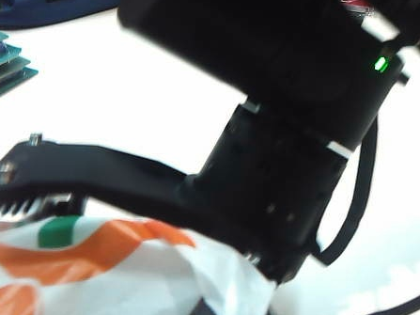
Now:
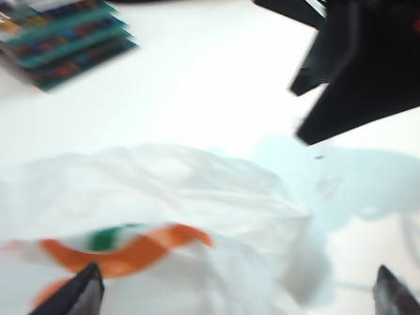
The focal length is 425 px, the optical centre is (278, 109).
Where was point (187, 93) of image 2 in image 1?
[103, 113]
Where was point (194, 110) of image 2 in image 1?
[114, 130]
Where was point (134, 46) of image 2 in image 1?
[32, 72]
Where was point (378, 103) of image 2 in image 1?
moved
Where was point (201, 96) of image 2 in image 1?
[119, 114]
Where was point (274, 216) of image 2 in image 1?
hidden
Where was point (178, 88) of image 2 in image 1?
[93, 110]
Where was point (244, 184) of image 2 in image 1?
hidden
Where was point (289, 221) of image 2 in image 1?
hidden
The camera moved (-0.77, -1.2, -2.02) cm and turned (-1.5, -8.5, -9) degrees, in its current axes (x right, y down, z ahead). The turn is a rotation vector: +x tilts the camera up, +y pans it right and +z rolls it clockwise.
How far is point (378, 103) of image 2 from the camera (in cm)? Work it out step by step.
Same point in image 1: it moved, so can't triangulate
Depth: about 20.7 cm
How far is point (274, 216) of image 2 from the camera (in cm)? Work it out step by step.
Same point in image 1: hidden, so can't triangulate
Depth: about 37.3 cm
